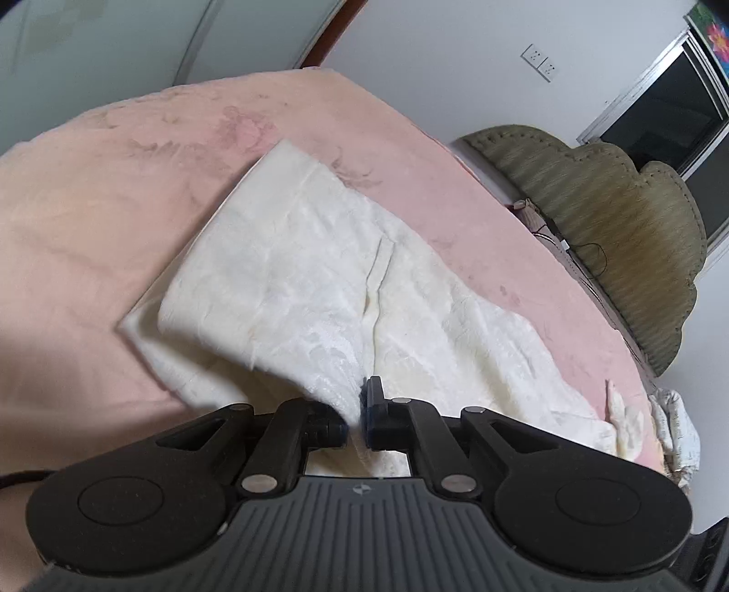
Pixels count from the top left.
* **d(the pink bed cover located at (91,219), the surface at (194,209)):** 6.2 centimeters
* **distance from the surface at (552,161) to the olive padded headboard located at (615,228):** 47.5 centimeters
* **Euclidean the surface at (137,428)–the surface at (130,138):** 18.5 centimeters
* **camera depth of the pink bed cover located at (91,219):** 12.7 centimeters
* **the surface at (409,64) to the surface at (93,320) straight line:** 150.4 centimeters
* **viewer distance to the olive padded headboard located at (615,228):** 126.0 centimeters
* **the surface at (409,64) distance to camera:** 116.4 centimeters
